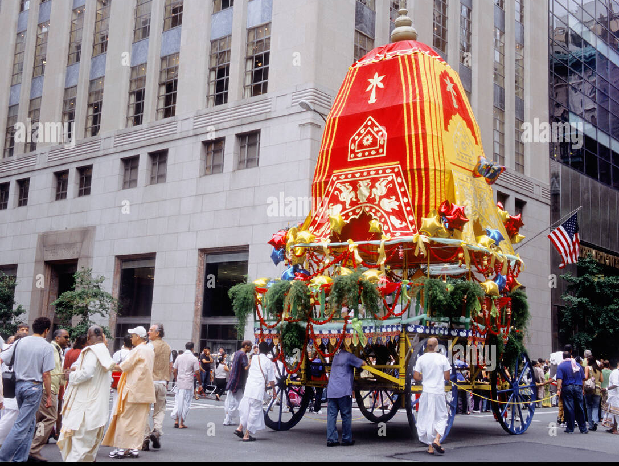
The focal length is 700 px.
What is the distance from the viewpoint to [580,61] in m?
45.4

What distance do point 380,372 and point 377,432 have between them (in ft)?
9.12

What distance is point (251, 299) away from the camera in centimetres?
1388

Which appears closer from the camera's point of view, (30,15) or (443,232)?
(443,232)

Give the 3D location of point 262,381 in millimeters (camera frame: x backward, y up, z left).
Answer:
(-13881, -2943, 924)

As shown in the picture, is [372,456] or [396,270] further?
[396,270]

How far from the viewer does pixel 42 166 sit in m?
37.3

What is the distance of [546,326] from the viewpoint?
38.6 m

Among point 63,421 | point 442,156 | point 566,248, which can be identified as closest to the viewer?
point 63,421

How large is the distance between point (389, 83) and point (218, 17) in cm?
1983

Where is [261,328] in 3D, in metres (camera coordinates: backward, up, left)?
(-13.78, -1.88, 0.94)

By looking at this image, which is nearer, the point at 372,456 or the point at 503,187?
the point at 372,456

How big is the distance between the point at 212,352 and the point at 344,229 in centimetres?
1662

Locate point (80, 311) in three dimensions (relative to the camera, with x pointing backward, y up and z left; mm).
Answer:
(-29131, -3286, 9538)

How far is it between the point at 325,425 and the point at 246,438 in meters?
3.54

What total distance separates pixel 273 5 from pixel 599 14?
28857 mm

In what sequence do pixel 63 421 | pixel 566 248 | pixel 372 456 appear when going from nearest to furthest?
pixel 63 421 → pixel 372 456 → pixel 566 248

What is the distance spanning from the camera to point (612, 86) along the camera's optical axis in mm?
48444

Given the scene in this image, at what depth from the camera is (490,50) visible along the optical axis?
124 feet

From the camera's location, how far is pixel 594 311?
38.7m

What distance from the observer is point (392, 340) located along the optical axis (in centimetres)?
1398

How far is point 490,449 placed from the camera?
12483mm

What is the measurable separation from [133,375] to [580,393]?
11299 millimetres
